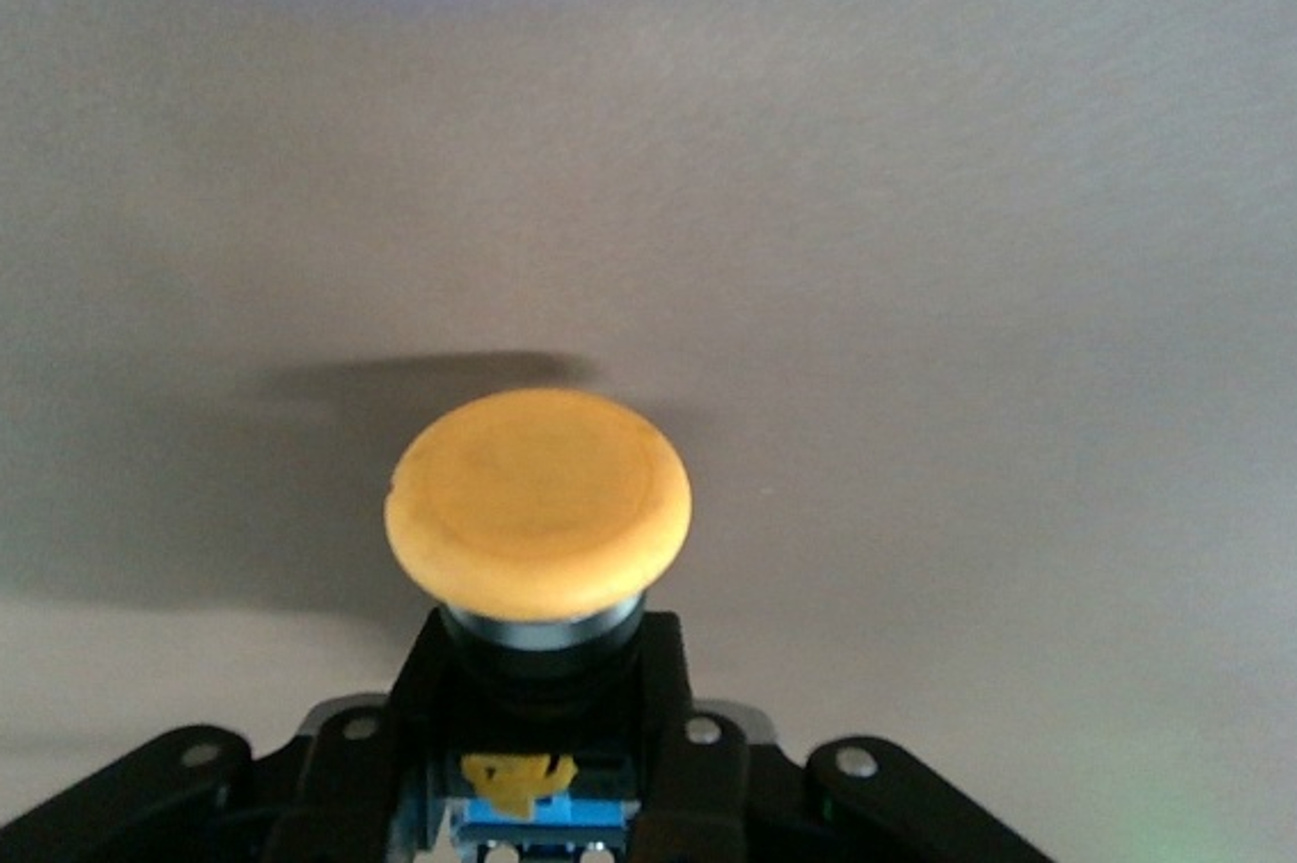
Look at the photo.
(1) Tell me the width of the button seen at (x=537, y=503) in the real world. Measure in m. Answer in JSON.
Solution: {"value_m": 0.037}
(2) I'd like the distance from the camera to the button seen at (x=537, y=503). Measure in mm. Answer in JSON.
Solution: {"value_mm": 112}
